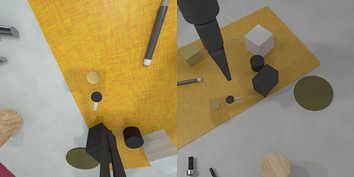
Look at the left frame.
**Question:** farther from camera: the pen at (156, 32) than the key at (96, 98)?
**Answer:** No.

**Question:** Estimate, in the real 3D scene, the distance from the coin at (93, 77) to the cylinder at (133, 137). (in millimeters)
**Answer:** Approx. 146 mm.

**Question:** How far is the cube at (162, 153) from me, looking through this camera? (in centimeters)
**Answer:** Approx. 17.7 cm.

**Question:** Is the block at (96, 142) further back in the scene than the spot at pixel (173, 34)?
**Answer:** Yes.

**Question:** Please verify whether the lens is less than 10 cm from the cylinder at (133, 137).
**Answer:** No.

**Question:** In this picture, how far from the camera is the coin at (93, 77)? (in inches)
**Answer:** Approx. 7.1 in.

